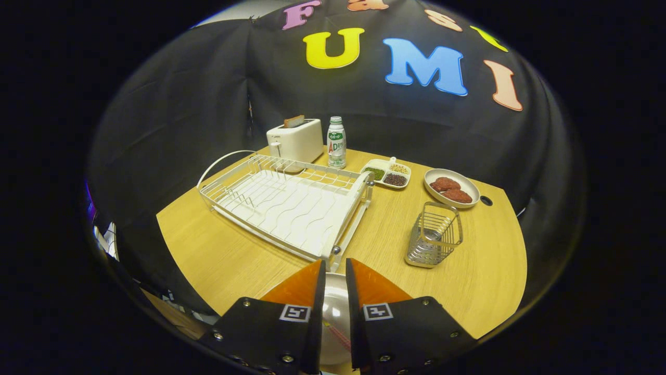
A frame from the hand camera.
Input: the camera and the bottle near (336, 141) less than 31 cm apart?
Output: no
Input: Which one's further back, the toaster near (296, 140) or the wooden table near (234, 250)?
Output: the toaster
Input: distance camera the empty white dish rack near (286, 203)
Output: 40.9 cm
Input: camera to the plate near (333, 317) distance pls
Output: 18.3 cm
